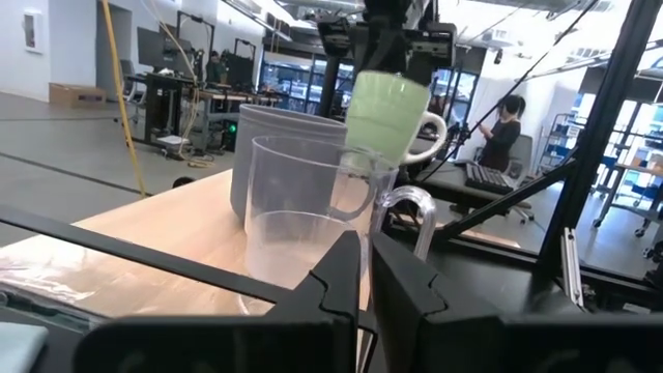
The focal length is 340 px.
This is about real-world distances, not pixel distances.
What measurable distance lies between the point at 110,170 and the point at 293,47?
3.183 metres

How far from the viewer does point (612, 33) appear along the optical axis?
3958 mm

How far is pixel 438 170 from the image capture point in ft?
4.206

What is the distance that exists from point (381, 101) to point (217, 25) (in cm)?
556.3

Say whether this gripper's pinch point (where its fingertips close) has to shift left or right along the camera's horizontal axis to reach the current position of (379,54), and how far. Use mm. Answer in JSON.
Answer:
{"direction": "right", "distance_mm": 44}

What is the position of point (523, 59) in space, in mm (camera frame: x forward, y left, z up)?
(4580, -2610, 1791)

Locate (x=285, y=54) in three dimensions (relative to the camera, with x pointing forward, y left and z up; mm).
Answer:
(5179, 755, 2093)

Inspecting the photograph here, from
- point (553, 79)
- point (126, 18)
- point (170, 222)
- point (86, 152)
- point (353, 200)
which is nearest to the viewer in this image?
point (353, 200)

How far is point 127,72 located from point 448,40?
481.0 cm

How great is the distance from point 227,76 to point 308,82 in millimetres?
1218

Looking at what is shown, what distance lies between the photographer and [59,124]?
173.22 inches

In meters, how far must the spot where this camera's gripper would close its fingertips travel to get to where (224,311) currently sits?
0.095

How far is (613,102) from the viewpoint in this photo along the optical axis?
1.952ft

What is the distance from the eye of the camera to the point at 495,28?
4573 millimetres

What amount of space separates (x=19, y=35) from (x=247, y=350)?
6985 millimetres

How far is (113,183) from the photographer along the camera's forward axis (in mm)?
2912

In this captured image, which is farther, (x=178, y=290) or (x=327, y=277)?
(x=178, y=290)

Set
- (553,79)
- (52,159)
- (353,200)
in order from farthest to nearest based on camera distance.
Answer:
1. (553,79)
2. (52,159)
3. (353,200)

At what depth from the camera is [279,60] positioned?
5177mm

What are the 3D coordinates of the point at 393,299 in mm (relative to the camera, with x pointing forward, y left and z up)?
(77, -14, -25)

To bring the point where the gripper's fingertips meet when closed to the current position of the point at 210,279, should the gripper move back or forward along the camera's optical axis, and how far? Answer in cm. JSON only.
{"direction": "forward", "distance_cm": 2.1}

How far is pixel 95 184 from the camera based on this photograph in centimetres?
286.1

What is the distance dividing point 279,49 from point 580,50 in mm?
4080

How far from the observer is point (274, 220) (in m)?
0.149

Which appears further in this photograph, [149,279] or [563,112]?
[563,112]

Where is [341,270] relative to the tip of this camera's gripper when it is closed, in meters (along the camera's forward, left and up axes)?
(-0.034, 0.008, 0.001)

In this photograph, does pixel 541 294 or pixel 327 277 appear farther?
pixel 541 294
